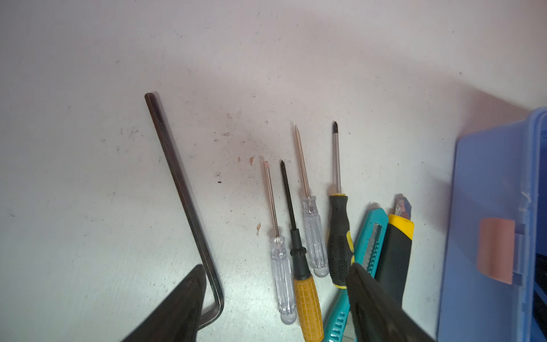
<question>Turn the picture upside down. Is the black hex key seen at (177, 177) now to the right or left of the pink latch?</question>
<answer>right</answer>
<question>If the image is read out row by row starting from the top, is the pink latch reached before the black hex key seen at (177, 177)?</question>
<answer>no</answer>
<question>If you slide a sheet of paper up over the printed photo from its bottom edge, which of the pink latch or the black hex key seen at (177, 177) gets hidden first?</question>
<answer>the pink latch</answer>
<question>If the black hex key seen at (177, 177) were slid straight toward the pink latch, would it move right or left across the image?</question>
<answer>right</answer>
